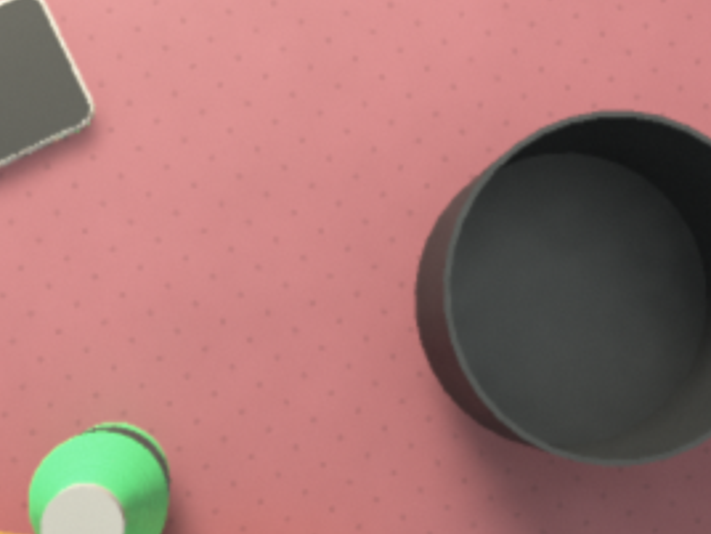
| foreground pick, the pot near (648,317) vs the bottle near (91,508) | the bottle |
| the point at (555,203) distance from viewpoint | 74 cm |
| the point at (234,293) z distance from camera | 72 cm |
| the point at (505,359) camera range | 73 cm |
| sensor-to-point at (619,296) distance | 75 cm |
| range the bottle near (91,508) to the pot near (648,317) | 38 cm |
